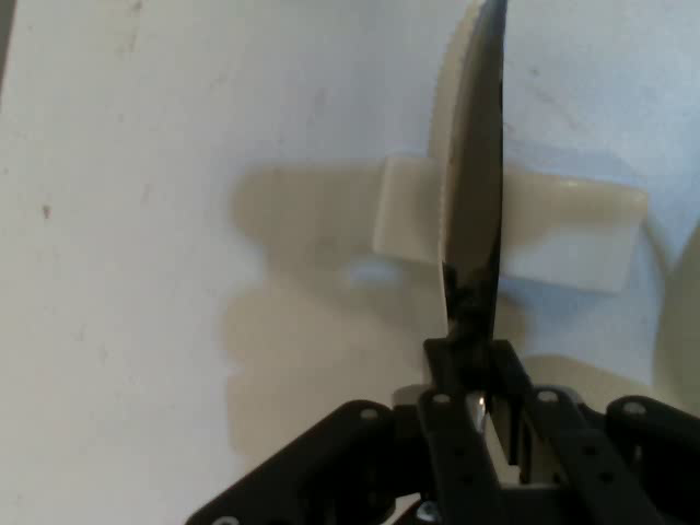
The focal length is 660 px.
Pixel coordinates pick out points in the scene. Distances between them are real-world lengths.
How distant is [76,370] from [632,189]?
0.195 metres

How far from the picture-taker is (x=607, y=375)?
0.672 feet

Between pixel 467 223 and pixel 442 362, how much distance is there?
0.113 ft

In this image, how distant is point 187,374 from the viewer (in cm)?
23.3

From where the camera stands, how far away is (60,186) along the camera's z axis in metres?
0.233

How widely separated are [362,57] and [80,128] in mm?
100

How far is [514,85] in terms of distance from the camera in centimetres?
20.0

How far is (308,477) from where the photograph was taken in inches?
4.44

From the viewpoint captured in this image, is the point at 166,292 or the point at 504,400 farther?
the point at 166,292

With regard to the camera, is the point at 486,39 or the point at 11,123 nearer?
the point at 486,39

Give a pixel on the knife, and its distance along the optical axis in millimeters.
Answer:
(476,185), 156 millimeters

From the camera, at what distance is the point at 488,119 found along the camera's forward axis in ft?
0.491

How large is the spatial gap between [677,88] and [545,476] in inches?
5.03

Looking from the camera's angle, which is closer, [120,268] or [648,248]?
[648,248]

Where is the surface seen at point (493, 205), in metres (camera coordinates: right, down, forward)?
(0.034, -0.013, 0.156)

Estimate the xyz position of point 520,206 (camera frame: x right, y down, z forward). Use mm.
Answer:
(47, -16, 185)

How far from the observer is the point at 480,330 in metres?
0.168

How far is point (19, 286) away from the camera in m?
0.241
